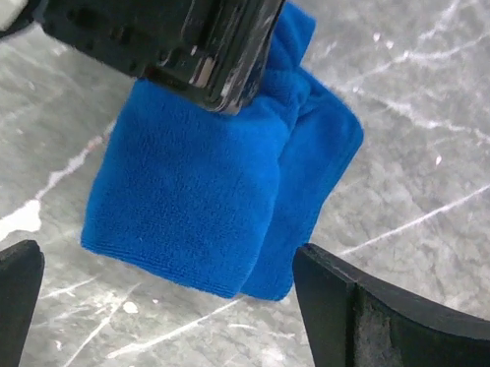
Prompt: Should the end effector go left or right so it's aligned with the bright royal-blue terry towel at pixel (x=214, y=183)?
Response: right

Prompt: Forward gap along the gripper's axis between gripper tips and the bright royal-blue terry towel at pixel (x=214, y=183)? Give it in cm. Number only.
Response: 4.8

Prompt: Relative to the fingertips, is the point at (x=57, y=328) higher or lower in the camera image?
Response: lower

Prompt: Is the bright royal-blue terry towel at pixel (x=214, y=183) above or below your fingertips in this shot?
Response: above

